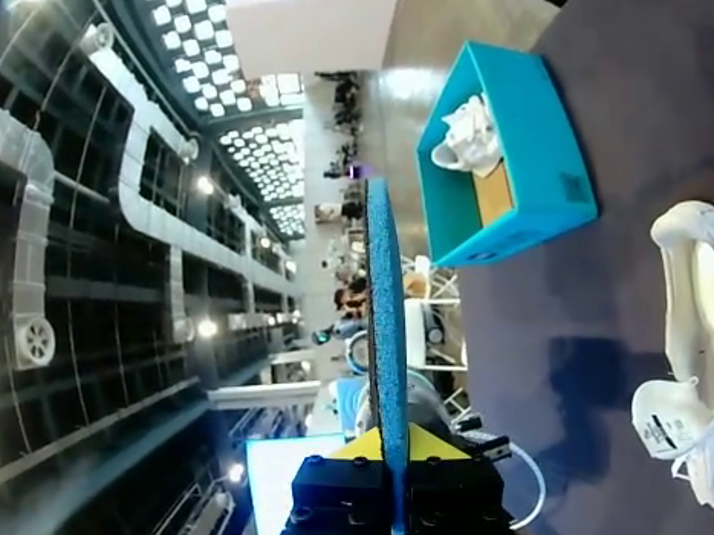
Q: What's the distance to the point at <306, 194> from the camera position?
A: about 291.0 in
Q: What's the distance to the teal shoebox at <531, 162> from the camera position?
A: about 13.5 in
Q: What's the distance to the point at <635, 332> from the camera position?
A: about 11.1 in
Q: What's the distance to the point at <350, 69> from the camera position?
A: about 212.9 in
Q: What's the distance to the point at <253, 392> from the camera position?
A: about 242.8 in
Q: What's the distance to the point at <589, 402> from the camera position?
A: about 14.2 in
